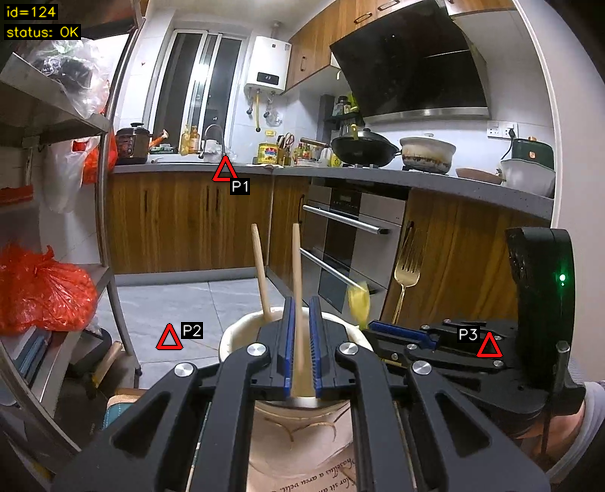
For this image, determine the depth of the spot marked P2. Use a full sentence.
The picture puts the spot marked P2 at a depth of 94 cm.
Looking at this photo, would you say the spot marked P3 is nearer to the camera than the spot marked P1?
yes
